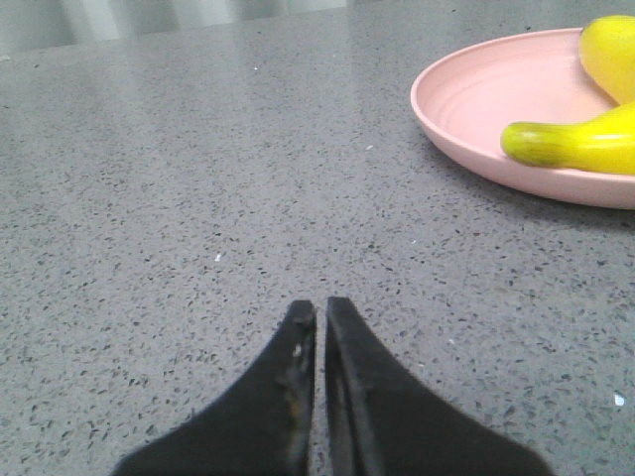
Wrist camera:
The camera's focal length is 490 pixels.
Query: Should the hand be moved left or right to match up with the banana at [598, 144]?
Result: Right.
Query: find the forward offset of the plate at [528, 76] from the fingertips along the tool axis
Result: ~24.8 cm.
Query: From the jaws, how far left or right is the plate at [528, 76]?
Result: 14.7 cm right.
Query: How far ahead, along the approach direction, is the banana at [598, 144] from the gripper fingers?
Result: ~8.6 cm.
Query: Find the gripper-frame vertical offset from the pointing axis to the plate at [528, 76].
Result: 4.4 cm up.
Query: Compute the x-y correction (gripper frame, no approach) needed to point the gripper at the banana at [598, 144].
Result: 10.8 cm right, then 3.2 cm up.
